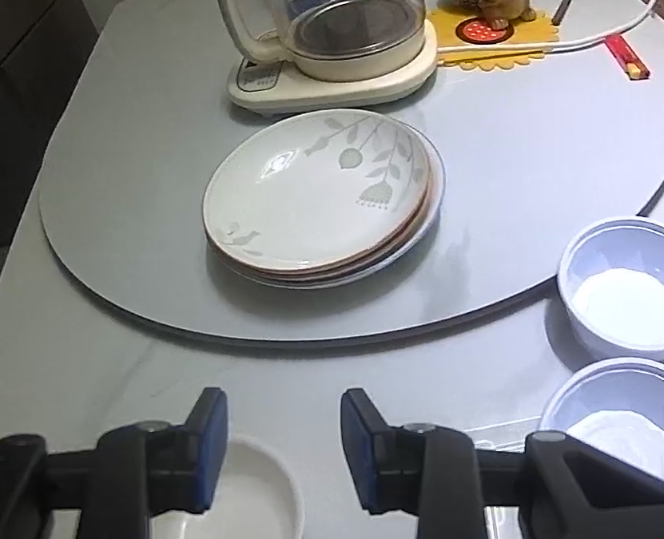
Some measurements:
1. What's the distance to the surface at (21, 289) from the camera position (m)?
Maybe 0.581 meters.
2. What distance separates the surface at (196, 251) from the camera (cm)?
Maybe 52.4 centimeters.
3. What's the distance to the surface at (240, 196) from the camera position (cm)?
Looks like 49.9 centimeters.
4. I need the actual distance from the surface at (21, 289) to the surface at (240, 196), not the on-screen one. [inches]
Straight line: 11.1 inches.
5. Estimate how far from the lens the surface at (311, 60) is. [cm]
Looks like 57.9 centimeters.
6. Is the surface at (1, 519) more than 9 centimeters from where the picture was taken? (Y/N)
N
